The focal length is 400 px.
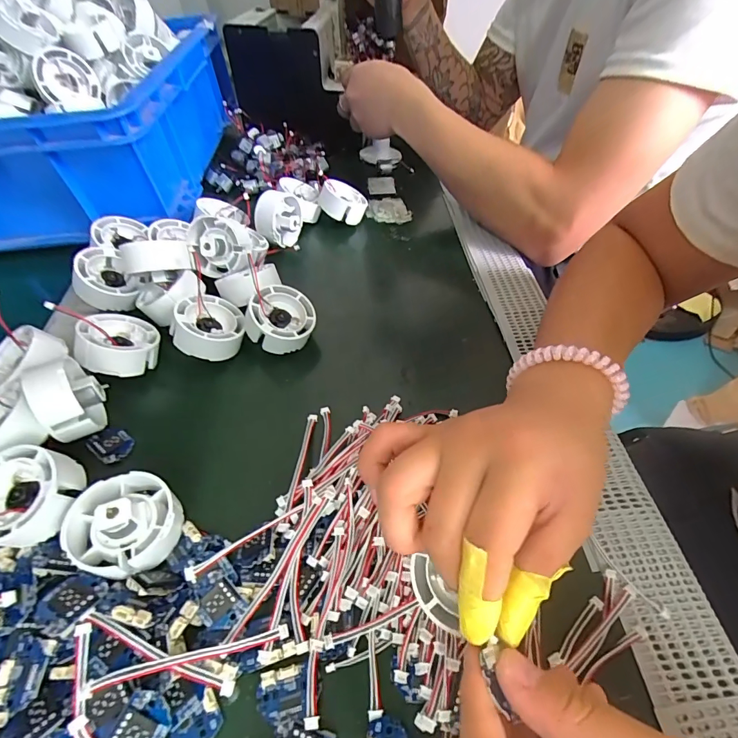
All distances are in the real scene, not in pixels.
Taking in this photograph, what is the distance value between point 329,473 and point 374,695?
0.12 metres

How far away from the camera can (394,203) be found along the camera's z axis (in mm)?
514

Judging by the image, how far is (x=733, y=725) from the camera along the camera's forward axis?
6.68 inches

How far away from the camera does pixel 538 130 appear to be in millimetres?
555

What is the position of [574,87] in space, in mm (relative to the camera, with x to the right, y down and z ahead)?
(238, -323, 461)

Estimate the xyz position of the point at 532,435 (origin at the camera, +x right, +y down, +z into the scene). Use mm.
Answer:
(60, 24, 143)

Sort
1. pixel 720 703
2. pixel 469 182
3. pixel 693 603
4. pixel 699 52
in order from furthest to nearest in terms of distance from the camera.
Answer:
pixel 469 182
pixel 699 52
pixel 693 603
pixel 720 703

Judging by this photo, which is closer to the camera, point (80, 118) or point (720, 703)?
point (720, 703)

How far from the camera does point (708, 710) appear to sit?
17.4 centimetres

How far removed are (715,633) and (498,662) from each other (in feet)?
0.49

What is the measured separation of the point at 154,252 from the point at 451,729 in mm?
367

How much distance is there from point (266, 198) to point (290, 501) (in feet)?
1.03

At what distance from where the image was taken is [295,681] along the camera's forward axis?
19.4 cm

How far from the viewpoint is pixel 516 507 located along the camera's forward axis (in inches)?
5.41

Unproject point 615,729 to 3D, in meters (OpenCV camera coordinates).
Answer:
(0.075, 0.109, 0.114)

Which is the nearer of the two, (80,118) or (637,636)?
(637,636)

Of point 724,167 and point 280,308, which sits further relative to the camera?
point 280,308

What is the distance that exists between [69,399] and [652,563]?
0.37m

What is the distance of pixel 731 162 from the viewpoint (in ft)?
0.69

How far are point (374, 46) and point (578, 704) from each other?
3.783 feet

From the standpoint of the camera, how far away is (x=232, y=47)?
1.828 feet

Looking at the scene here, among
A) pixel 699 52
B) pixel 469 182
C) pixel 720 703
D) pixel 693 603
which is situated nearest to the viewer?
pixel 720 703

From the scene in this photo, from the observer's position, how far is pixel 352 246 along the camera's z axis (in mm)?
506
